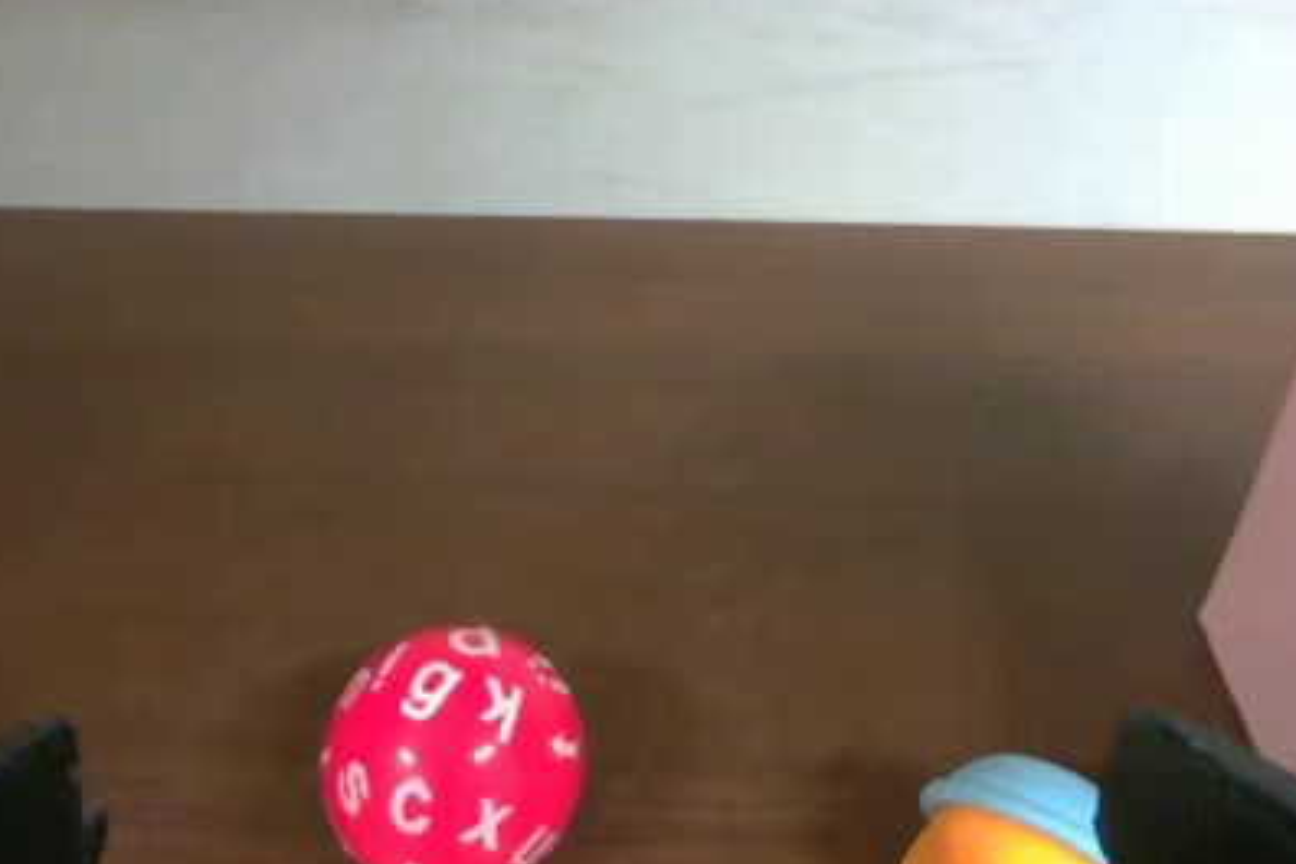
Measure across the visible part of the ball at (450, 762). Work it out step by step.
Physical size ≈ 6.1 cm
Endpoints: (322, 762), (584, 762)
Apparent size = 584 - 322 = 262 px
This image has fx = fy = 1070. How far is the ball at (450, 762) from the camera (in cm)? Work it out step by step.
Distance = focal length * physical size / apparent size = 1070 * 6.1 / 262 = 24.9 cm
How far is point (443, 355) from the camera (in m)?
0.492
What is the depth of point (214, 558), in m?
0.375
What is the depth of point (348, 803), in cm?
24.1
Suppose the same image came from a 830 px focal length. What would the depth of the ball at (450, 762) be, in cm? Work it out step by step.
Distance = focal length * physical size / apparent size = 830 * 6.1 / 262 = 19.3 cm
